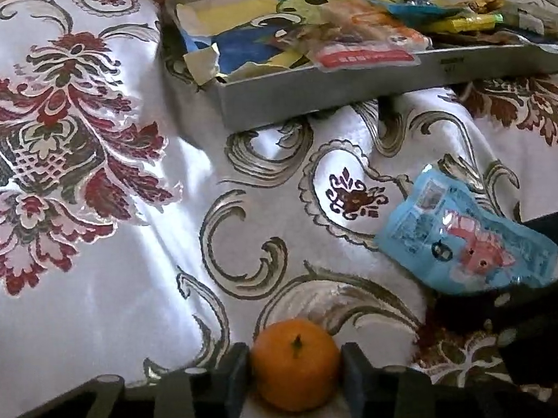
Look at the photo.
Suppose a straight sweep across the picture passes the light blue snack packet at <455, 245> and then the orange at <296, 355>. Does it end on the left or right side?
left
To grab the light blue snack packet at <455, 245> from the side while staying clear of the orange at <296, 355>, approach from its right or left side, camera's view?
right
